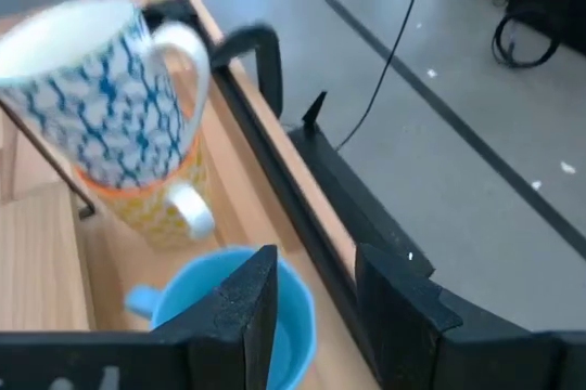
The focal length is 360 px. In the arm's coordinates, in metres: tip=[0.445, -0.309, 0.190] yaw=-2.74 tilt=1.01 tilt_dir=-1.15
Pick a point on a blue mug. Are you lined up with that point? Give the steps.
Blue mug: pixel (153, 303)
Going straight down, the gripper lands at: (312, 338)
Offset right in the picture: about -0.093 m
Offset up in the picture: about 0.024 m
Picture right, in the arm's axes = (cos(yaw), sin(yaw)) = (cos(-2.74), sin(-2.74)) = (-0.920, -0.391)
Picture up, in the arm's axes = (-sin(yaw), cos(yaw)) = (0.391, -0.920)
Move = offset right * picture right + offset up * picture up = -0.093 * (-0.920, -0.391) + 0.024 * (0.391, -0.920) = (0.095, 0.014) m
Goal = tip + move = (0.445, -0.309) + (0.095, 0.014) = (0.540, -0.295) m
Distance to move = sqrt(0.095^2 + 0.014^2) = 0.096 m
Lined up (within 0.02 m)? 0.096 >= 0.02, so no
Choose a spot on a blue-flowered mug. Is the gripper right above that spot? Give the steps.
Blue-flowered mug: pixel (74, 68)
Going straight down, the gripper lands at: (312, 338)
Offset right in the picture: about -0.110 m
Offset up in the picture: about 0.096 m
Picture right, in the arm's axes = (cos(yaw), sin(yaw)) = (cos(-2.74), sin(-2.74)) = (-0.920, -0.391)
Picture up, in the arm's axes = (-sin(yaw), cos(yaw)) = (0.391, -0.920)
Move = offset right * picture right + offset up * picture up = -0.110 * (-0.920, -0.391) + 0.096 * (0.391, -0.920) = (0.139, -0.045) m
Goal = tip + move = (0.445, -0.309) + (0.139, -0.045) = (0.584, -0.354) m
Distance to move = sqrt(0.139^2 + (-0.045)^2) = 0.146 m
Lined up (within 0.02 m)? 0.146 >= 0.02, so no
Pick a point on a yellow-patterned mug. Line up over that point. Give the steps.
Yellow-patterned mug: pixel (163, 209)
Going straight down, the gripper lands at: (312, 338)
Offset right in the picture: about -0.100 m
Offset up in the picture: about 0.090 m
Picture right, in the arm's axes = (cos(yaw), sin(yaw)) = (cos(-2.74), sin(-2.74)) = (-0.920, -0.391)
Picture up, in the arm's axes = (-sin(yaw), cos(yaw)) = (0.391, -0.920)
Move = offset right * picture right + offset up * picture up = -0.100 * (-0.920, -0.391) + 0.090 * (0.391, -0.920) = (0.127, -0.044) m
Goal = tip + move = (0.445, -0.309) + (0.127, -0.044) = (0.572, -0.353) m
Distance to move = sqrt(0.127^2 + (-0.044)^2) = 0.134 m
Lined up already (within 0.02 m)? 0.134 >= 0.02, so no
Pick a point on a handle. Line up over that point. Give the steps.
Handle: pixel (185, 198)
Going straight down, the gripper lands at: (312, 338)
Offset right in the picture: about -0.081 m
Offset up in the picture: about 0.089 m
Picture right, in the arm's axes = (cos(yaw), sin(yaw)) = (cos(-2.74), sin(-2.74)) = (-0.920, -0.391)
Picture up, in the arm's axes = (-sin(yaw), cos(yaw)) = (0.391, -0.920)
Move = offset right * picture right + offset up * picture up = -0.081 * (-0.920, -0.391) + 0.089 * (0.391, -0.920) = (0.109, -0.050) m
Goal = tip + move = (0.445, -0.309) + (0.109, -0.050) = (0.554, -0.359) m
Distance to move = sqrt(0.109^2 + (-0.050)^2) = 0.120 m
Lined up already (within 0.02 m)? 0.120 >= 0.02, so no
